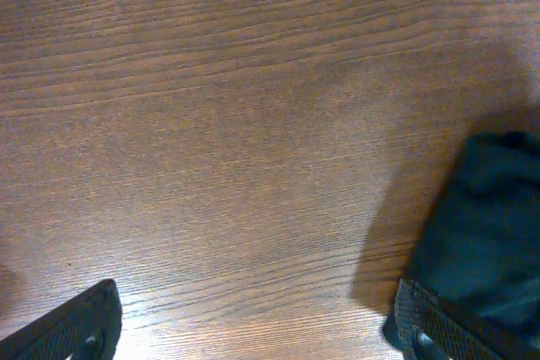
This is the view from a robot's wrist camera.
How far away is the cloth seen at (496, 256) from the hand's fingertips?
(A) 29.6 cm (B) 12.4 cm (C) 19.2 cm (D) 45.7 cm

C

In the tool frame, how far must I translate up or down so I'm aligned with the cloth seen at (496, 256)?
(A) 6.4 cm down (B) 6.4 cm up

A

